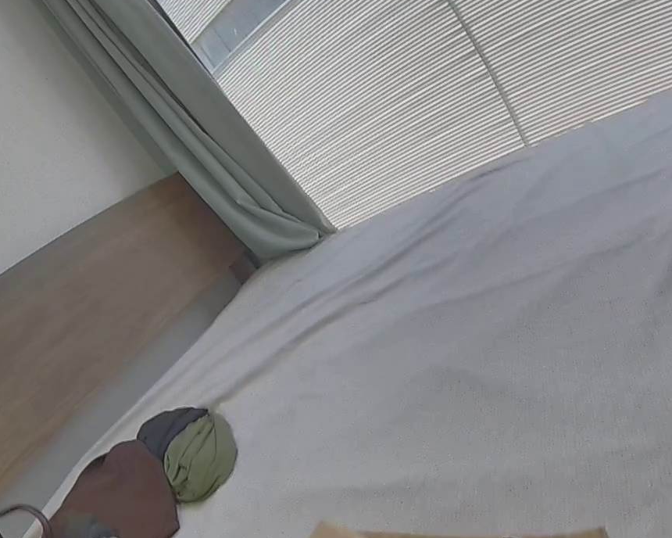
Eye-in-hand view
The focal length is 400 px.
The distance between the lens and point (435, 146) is 122 centimeters.
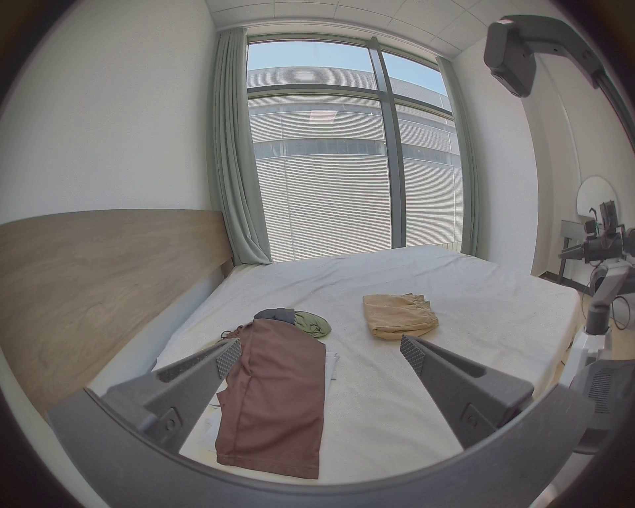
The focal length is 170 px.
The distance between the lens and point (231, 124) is 108 centimeters.
